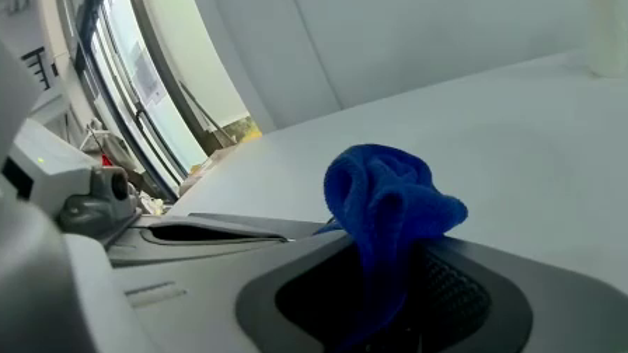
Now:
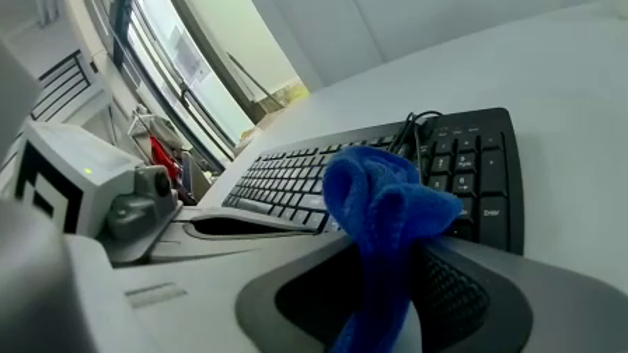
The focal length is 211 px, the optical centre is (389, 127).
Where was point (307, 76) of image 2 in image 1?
[259, 115]
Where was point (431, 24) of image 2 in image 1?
[389, 70]
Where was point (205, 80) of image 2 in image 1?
[160, 103]
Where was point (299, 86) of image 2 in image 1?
[250, 124]
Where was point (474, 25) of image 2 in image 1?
[434, 73]
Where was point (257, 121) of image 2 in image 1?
[210, 153]
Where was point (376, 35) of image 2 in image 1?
[332, 78]
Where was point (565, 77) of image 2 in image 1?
[530, 168]
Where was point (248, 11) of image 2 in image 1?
[209, 37]
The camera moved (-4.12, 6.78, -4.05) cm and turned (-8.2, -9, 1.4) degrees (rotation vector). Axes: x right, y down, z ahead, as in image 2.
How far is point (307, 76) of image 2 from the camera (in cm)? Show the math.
Match in image 1: (259, 115)
Lens distortion: too large to triangulate
Estimated depth ≈ 83.2 cm
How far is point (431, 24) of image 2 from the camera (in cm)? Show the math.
Match in image 1: (389, 70)
Lens distortion: too large to triangulate
Estimated depth ≈ 62.8 cm
